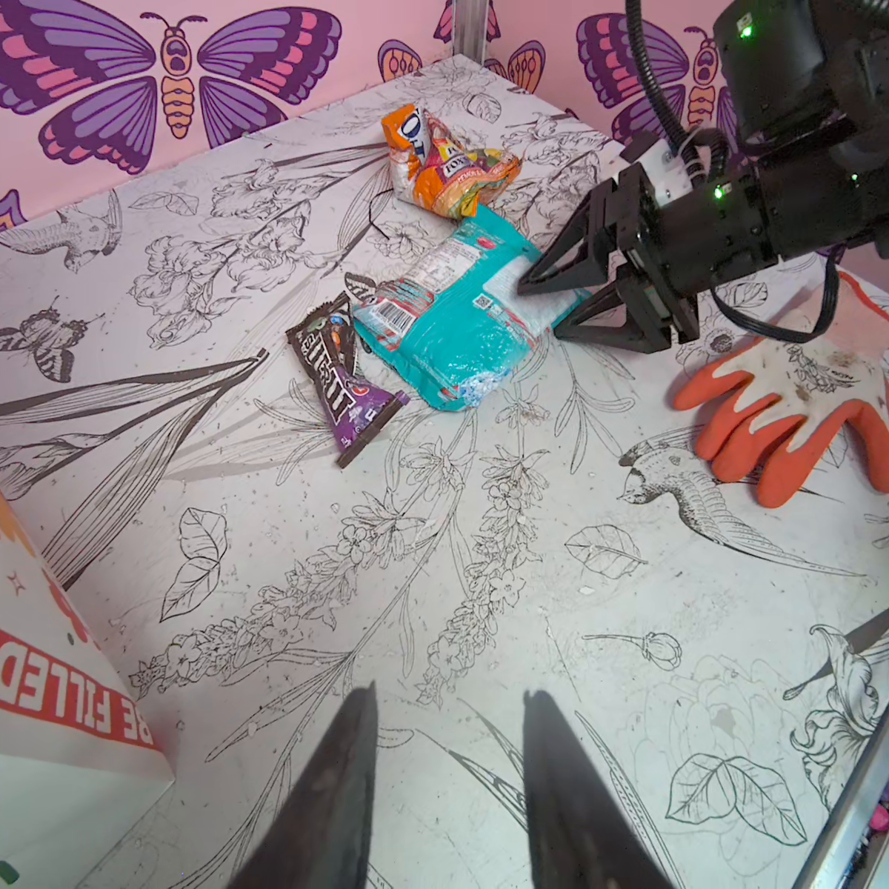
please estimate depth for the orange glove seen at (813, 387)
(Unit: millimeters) Somewhere near 363 millimeters.
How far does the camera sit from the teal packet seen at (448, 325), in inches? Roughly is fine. I'd say 15 inches.
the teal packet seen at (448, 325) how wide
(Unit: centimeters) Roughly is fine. I'd put it at 16 centimeters.
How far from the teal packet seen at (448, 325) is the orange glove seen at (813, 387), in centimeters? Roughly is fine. 27 centimeters
